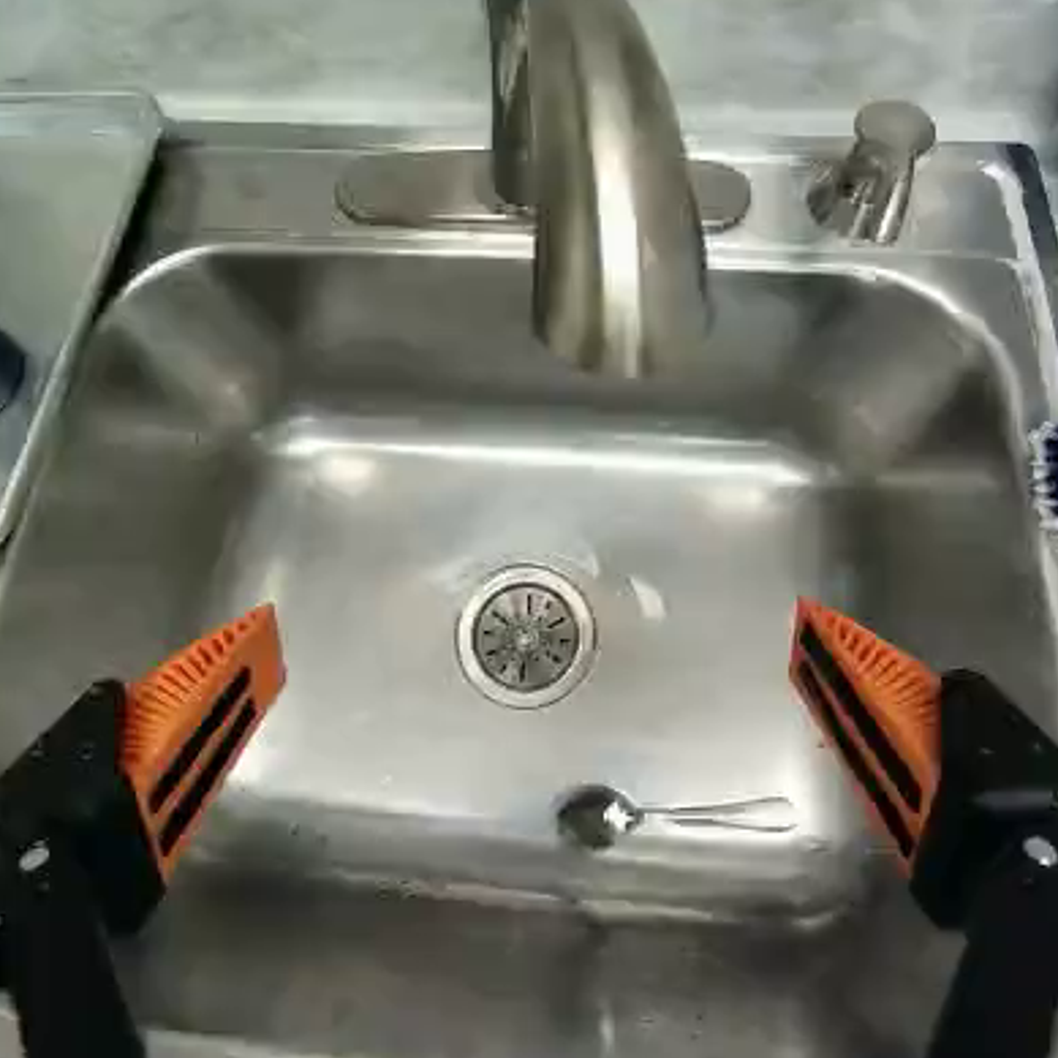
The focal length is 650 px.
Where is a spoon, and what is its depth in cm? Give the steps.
Location: (594, 817)
Edges: (558, 818), (795, 818)
Size in pixels = 795 - 558 = 237 px
True size ≈ 17.1 cm
Distance from the camera = focal length × true size / size in pixels = 650 × 17.1 / 237 = 46.9 cm
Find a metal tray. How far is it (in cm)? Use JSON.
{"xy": [6, 191], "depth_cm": 43.9}
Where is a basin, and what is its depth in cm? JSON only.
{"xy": [534, 567], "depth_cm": 56.0}
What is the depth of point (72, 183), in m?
0.43
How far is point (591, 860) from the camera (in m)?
0.47
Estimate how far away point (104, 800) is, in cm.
11.2
